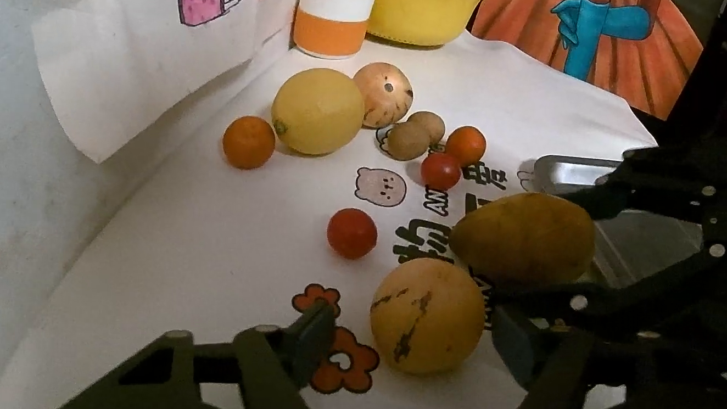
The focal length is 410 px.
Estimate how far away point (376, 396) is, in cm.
14.9
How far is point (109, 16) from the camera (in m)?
0.127
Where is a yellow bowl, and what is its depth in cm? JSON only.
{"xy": [427, 7], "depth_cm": 43.6}
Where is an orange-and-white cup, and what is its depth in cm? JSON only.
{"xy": [336, 12], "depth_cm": 37.1}
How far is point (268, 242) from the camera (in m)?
0.194
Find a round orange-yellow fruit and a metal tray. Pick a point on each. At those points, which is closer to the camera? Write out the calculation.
Round orange-yellow fruit: pixel (427, 317), depth ≈ 14.4 cm
Metal tray: pixel (570, 166), depth ≈ 32.5 cm
Depths: 14.4 < 32.5
Closer to the camera: round orange-yellow fruit
